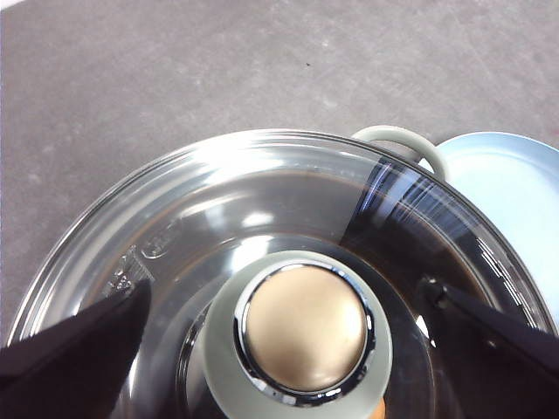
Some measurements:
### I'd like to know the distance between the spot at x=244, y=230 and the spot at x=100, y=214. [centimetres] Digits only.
8.3

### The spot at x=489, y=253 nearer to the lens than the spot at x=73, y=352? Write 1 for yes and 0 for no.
0

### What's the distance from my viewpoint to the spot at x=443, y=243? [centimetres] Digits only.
22.2

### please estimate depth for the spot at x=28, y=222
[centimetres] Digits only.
34.5

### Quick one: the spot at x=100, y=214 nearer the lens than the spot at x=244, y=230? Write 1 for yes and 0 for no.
1

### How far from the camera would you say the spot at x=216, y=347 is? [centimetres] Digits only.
14.5

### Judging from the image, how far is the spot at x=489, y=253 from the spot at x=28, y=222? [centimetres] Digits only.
35.6

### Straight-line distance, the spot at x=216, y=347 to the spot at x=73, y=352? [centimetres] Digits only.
6.2

